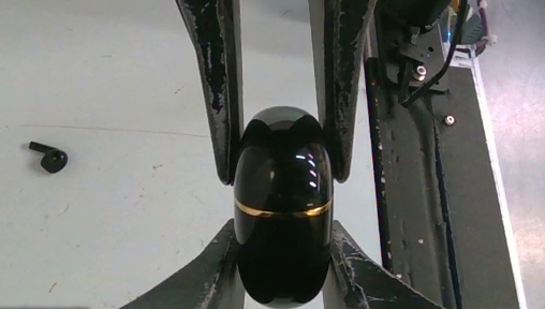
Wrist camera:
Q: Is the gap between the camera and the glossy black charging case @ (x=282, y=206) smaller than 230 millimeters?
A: Yes
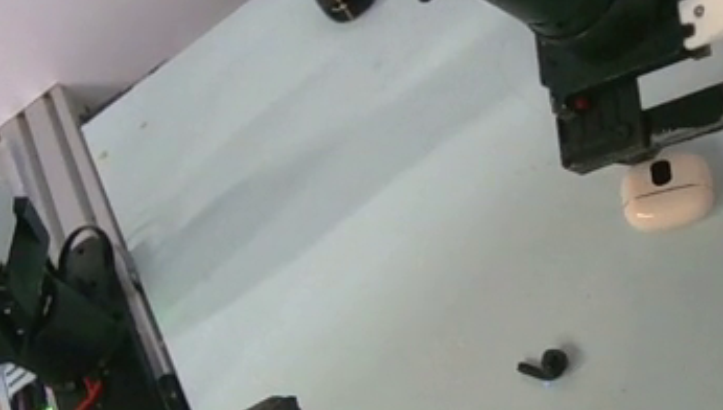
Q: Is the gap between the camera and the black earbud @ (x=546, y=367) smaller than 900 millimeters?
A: Yes
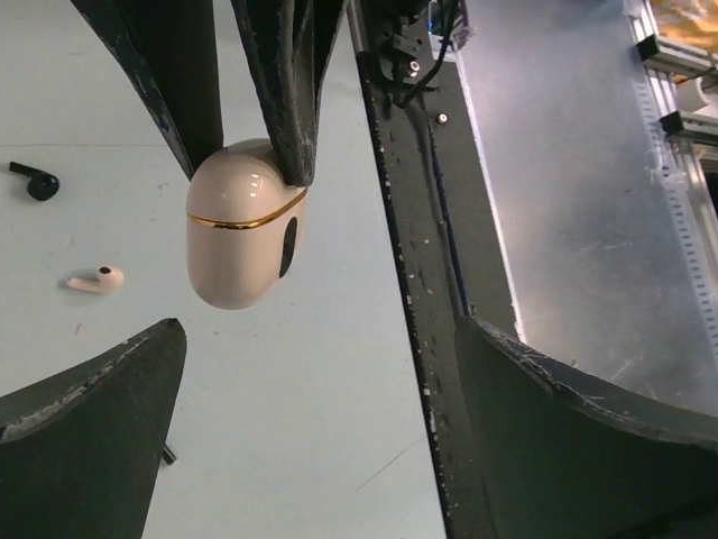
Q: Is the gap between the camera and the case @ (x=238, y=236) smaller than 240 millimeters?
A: Yes
